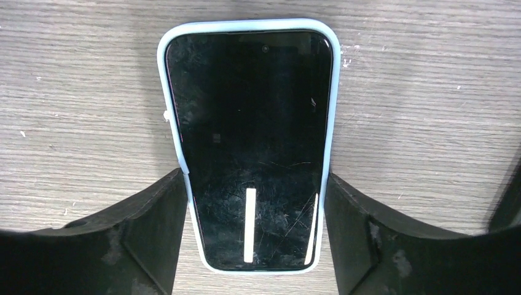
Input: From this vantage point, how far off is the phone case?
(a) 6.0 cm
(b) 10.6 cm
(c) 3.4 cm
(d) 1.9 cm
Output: (b) 10.6 cm
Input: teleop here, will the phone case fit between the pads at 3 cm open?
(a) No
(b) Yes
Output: (a) No
